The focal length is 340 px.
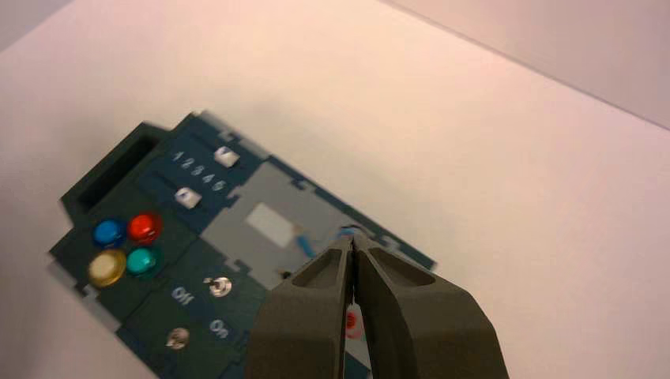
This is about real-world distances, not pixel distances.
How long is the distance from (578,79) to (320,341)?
1.839 feet

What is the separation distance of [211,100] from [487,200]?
0.407 metres

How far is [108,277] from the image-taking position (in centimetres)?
30.5

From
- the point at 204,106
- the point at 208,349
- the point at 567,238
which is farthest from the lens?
the point at 204,106

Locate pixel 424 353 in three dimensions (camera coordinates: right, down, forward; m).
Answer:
(0.019, 0.034, 0.069)

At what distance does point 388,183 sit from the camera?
436 mm

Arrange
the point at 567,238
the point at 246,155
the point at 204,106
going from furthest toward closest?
the point at 204,106 → the point at 567,238 → the point at 246,155

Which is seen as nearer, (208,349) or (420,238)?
(208,349)

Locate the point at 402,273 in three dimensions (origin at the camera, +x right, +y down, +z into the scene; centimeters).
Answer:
(2.0, 2.5, 9.8)

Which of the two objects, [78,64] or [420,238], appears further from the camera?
[78,64]

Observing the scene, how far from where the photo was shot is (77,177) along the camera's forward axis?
1.481 feet

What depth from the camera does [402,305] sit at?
78 millimetres

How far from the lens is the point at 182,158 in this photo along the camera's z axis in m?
0.357

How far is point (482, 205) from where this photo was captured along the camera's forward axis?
0.420m

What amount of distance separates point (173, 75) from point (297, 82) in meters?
0.193

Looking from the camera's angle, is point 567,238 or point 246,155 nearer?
point 246,155

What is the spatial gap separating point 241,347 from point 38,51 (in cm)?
59.3

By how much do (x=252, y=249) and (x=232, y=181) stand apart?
0.244 ft

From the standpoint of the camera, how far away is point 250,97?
49.3 cm

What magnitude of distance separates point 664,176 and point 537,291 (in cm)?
23.9

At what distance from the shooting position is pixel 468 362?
6.9 centimetres

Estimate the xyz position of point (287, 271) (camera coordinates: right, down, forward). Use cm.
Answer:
(-4.3, 7.8, 31.1)

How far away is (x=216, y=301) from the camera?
11.84 inches
